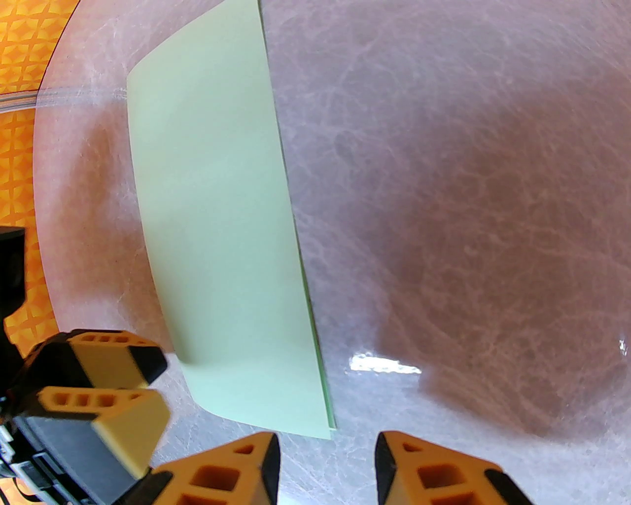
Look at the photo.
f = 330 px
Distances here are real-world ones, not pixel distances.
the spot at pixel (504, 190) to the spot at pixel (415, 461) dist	7.3 cm.
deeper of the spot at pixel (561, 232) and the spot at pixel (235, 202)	The spot at pixel (235, 202).
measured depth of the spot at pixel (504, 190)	7.5 cm.
